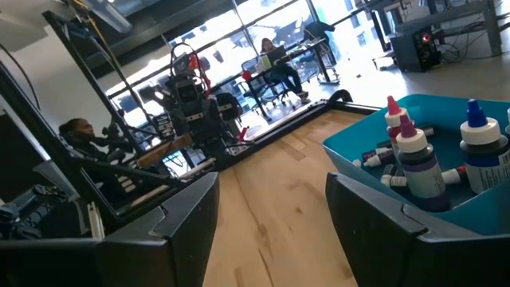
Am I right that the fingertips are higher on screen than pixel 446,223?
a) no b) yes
b
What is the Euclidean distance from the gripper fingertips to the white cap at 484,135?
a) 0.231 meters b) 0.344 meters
a
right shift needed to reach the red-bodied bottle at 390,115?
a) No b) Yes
b
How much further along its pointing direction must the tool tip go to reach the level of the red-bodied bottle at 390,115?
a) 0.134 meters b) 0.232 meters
b
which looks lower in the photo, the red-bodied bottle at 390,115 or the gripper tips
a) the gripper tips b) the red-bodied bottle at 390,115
a
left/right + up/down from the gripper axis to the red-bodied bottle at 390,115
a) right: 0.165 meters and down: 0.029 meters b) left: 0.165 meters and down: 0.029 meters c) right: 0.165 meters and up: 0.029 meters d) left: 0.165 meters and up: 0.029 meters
a
